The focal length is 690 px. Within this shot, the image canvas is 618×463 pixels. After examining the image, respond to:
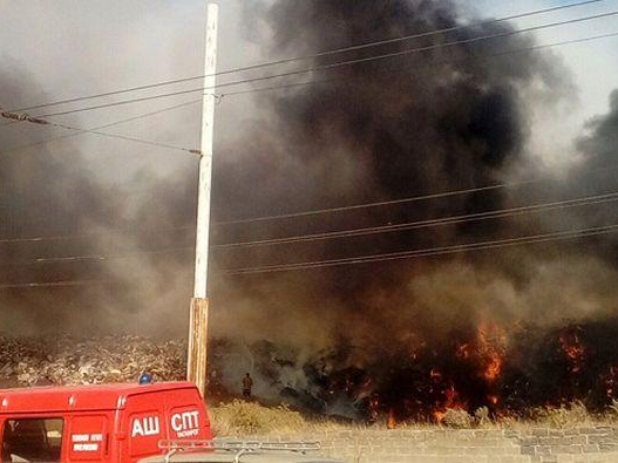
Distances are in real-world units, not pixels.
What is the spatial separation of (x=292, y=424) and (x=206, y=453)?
15.8 metres

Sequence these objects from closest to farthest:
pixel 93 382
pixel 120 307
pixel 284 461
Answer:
pixel 284 461
pixel 93 382
pixel 120 307

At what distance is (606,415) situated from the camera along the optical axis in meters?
19.1

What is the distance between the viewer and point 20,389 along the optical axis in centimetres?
792

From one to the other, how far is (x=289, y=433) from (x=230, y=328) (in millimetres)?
12696

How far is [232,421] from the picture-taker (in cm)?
2009

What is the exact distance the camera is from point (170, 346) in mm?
30302

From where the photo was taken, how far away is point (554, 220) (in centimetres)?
2854

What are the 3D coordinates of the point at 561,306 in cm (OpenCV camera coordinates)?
(1002, 298, 2728)

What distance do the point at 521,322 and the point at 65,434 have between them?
902 inches

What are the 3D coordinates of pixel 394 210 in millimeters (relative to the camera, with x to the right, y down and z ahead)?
(3689, -909, 29736)

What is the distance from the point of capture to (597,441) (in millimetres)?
12647

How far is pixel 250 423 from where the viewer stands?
67.3ft

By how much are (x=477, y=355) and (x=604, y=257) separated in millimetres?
6863

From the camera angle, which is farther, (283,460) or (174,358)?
(174,358)

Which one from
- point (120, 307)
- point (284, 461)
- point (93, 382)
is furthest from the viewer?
point (120, 307)

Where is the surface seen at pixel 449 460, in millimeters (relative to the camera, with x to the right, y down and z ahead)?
(2723, 4424, 13332)

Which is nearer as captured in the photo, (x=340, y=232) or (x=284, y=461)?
(x=284, y=461)

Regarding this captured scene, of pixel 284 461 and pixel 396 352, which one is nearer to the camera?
pixel 284 461

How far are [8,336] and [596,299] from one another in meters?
27.1

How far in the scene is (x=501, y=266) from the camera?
2867cm

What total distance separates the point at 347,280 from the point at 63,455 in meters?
23.1

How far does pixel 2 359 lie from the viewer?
31986 mm
